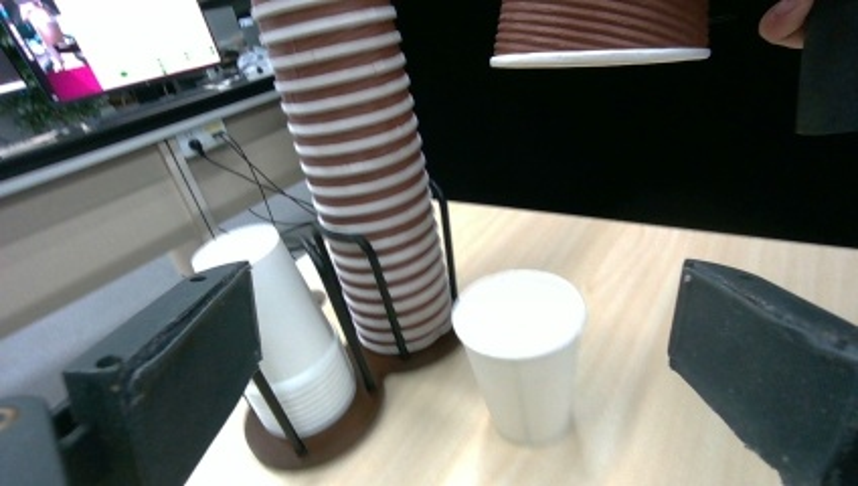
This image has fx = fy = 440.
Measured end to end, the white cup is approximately 10.6 centimeters.
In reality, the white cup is 5.9 centimeters wide.
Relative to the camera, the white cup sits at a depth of 22.8 centimeters.
